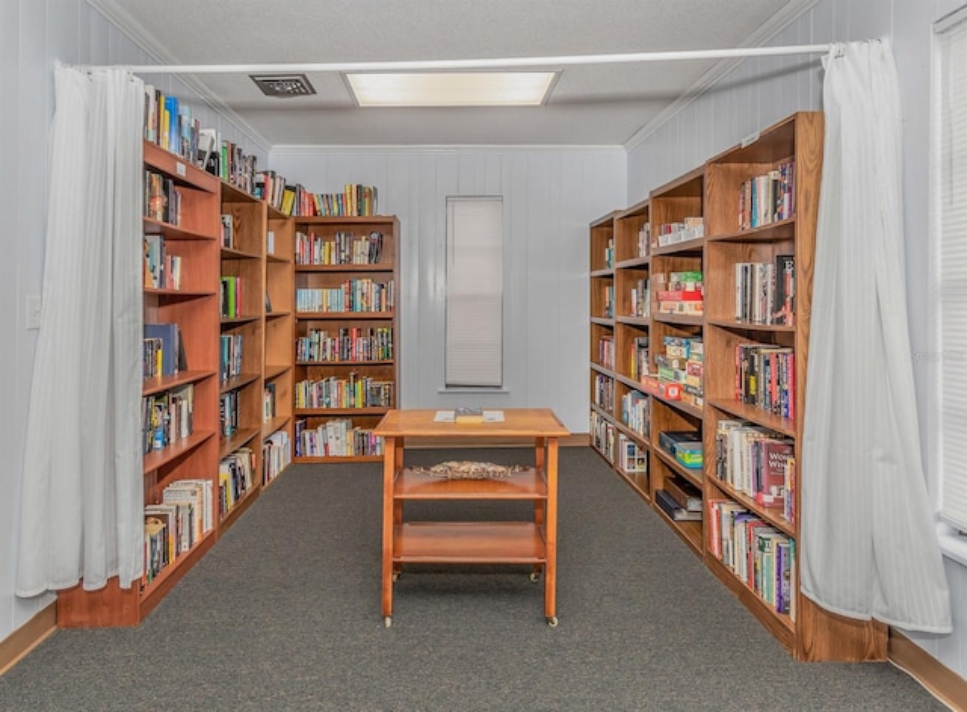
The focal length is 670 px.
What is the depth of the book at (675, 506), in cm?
388.1
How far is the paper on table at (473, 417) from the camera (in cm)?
297.2
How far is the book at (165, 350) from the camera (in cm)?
335.9
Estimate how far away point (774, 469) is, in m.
2.820
